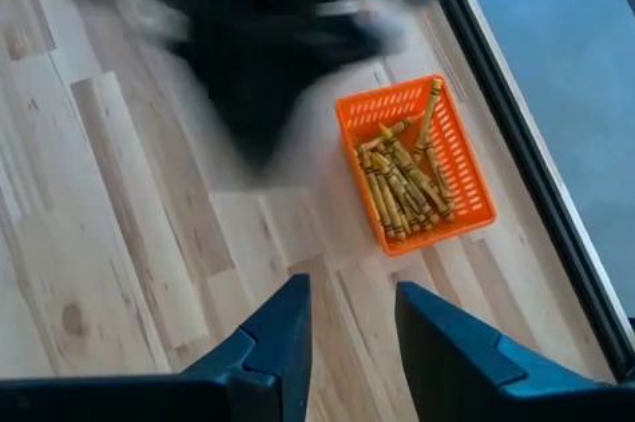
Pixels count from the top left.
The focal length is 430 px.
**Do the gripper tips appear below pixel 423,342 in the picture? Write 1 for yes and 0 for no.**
0.

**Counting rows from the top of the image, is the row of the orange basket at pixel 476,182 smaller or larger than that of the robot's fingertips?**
The row number is smaller for the orange basket at pixel 476,182.

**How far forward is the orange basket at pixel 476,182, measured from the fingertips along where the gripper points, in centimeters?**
30.4 cm ahead.

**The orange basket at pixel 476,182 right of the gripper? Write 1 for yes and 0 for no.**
1

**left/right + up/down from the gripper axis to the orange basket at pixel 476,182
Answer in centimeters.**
Move 13.6 cm to the right and 5.3 cm down.

